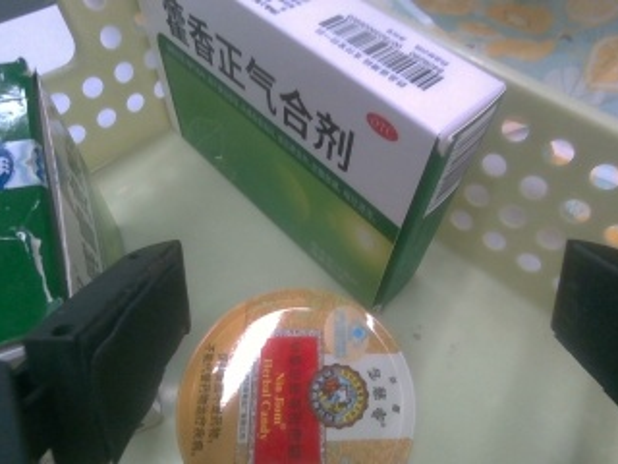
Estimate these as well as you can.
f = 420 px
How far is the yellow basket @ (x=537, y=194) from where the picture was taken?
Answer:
About 5.4 in from the camera.
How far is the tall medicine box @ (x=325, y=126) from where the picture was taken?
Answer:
About 4.7 in from the camera.
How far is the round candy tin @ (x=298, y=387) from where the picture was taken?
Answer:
About 4.9 in from the camera.
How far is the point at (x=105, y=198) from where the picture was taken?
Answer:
About 7.6 in from the camera.
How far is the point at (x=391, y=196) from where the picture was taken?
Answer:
About 4.4 in from the camera.
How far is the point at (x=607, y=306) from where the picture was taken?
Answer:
About 3.1 in from the camera.
